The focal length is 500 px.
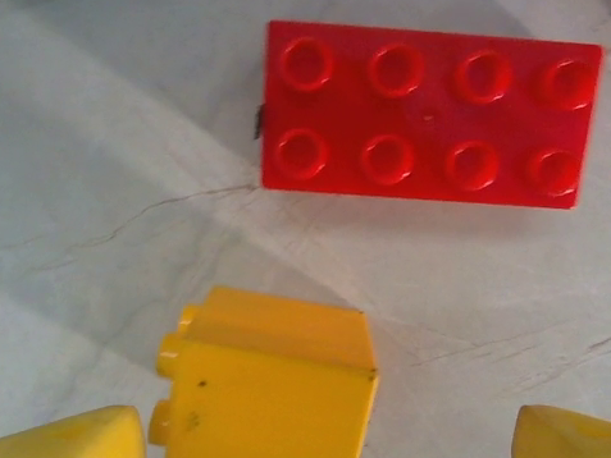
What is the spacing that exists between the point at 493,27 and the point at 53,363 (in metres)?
0.134

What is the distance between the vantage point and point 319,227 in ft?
0.395

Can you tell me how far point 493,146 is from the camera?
0.094 meters

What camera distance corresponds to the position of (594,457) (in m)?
0.067

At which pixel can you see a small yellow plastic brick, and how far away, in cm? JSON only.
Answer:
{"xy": [265, 397], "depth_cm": 9.8}

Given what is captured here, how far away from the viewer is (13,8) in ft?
0.366

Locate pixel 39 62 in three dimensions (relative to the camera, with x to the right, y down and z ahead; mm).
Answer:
(-59, -37, 114)

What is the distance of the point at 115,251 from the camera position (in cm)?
12.3

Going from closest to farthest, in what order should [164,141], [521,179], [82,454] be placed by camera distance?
1. [82,454]
2. [521,179]
3. [164,141]

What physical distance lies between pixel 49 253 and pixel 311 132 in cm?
7.4

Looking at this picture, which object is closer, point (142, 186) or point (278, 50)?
point (278, 50)

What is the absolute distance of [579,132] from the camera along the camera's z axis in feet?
0.307

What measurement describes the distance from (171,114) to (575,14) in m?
0.092

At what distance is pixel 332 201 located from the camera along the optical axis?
119 mm

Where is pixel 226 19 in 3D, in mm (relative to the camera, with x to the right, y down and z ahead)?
(-17, -45, 111)

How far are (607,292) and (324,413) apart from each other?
0.257 ft

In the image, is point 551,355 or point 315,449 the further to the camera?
point 551,355

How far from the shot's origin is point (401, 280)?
123 millimetres
